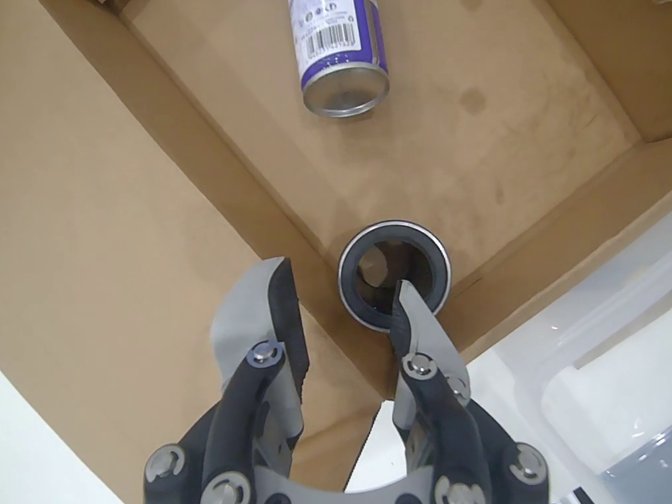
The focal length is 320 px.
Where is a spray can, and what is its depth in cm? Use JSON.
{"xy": [335, 18], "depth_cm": 13.5}
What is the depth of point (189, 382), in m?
0.190
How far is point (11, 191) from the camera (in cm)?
18.4
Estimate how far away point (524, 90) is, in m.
0.181
